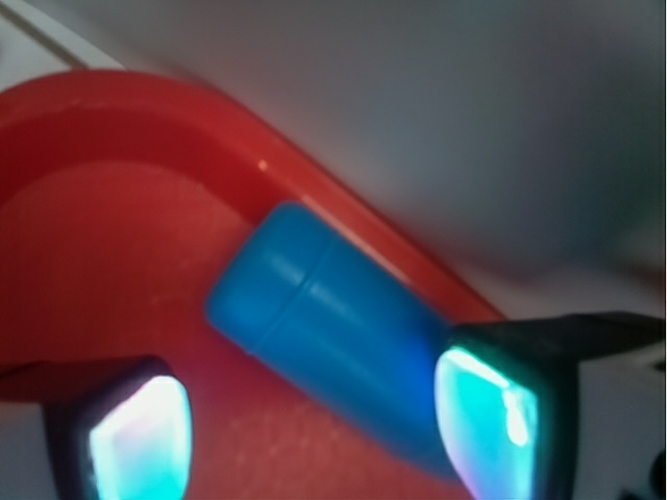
[request] Estimate the camera's range to the surface at 395,364.
A: 8.3 centimetres B: 2.3 centimetres C: 4.4 centimetres
[reply] A: 8.3 centimetres
[request] Estimate the camera's range to the surface at 256,395.
A: 16.7 centimetres B: 9.5 centimetres
[reply] B: 9.5 centimetres
[request] Estimate the camera's range to the surface at 97,332.
A: 35.6 centimetres B: 17.8 centimetres C: 71.4 centimetres D: 8.9 centimetres
[reply] D: 8.9 centimetres
[request] Estimate the camera's range to the surface at 151,189.
A: 14.9 centimetres B: 9.7 centimetres C: 6.3 centimetres D: 22.9 centimetres
[reply] B: 9.7 centimetres
[request] Estimate the camera's range to the surface at 270,348.
A: 8.3 centimetres B: 5.2 centimetres
[reply] A: 8.3 centimetres
[request] Estimate the camera's range to the surface at 198,277.
A: 2.8 centimetres B: 5.2 centimetres C: 17.8 centimetres D: 9.6 centimetres
[reply] D: 9.6 centimetres
[request] What's the z-distance of the surface at 201,201 from the camera?
A: 19.1 centimetres B: 10.0 centimetres
[reply] B: 10.0 centimetres
